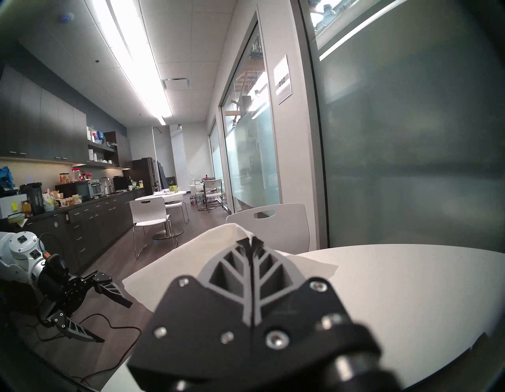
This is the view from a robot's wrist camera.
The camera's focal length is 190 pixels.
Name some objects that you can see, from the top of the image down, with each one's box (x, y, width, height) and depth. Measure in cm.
white paper sign: [274, 55, 18, 49], 132.6 cm
black refrigerator: [125, 157, 35, 38], 542.7 cm
black microwave: [113, 176, 17, 14], 473.0 cm
white chair: [203, 179, 21, 33], 513.9 cm
black microwave: [55, 181, 38, 21], 274.5 cm
white chair: [189, 185, 14, 12], 582.3 cm
white round table: [135, 191, 51, 49], 382.2 cm
white chair: [165, 194, 24, 30], 434.3 cm
white chair: [129, 197, 49, 62], 258.3 cm
white chair: [226, 203, 84, 51], 105.9 cm

